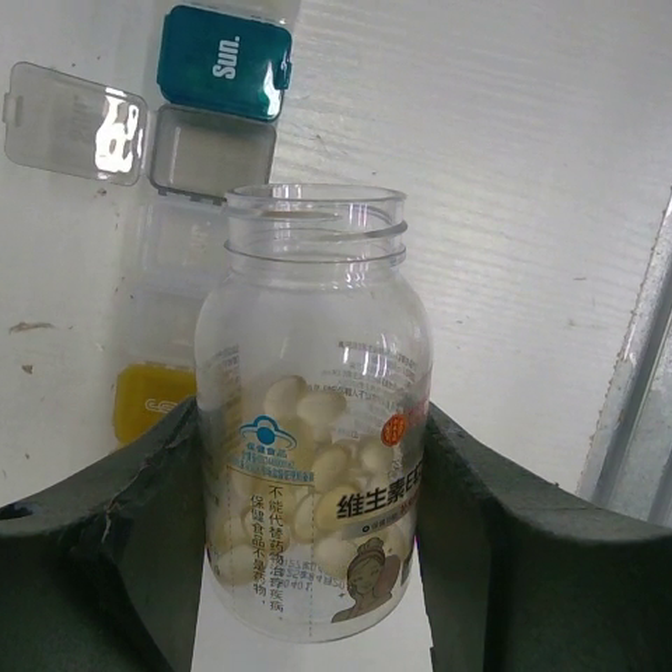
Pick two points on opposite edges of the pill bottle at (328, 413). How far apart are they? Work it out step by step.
Real size ≈ 4.6 cm
Endpoints: (200, 413), (426, 413)
Size in the image = 426 - 200 = 226 px
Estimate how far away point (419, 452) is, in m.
0.114
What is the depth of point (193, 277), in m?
0.205
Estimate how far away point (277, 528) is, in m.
0.106
